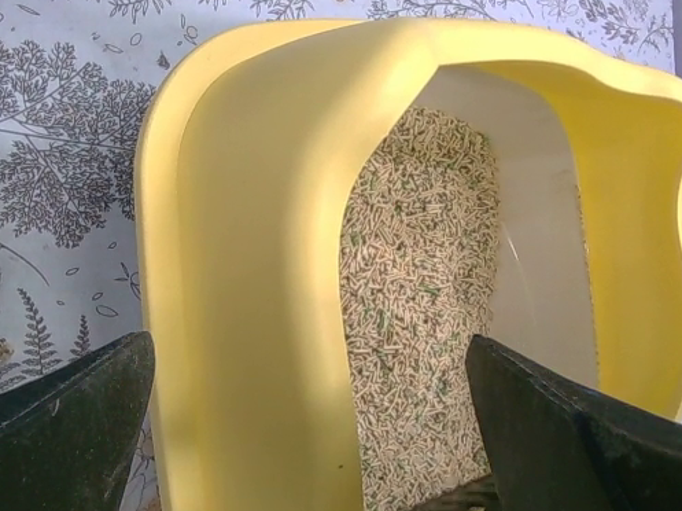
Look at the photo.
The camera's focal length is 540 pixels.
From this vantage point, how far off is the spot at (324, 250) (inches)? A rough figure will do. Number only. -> 6
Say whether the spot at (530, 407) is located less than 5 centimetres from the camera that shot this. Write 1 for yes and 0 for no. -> 0
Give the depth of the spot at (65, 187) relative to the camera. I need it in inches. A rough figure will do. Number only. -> 9
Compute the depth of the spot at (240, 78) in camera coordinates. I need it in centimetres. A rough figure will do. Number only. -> 17
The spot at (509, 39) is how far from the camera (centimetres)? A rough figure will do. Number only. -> 19
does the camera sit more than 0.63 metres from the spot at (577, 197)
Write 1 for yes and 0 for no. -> 0
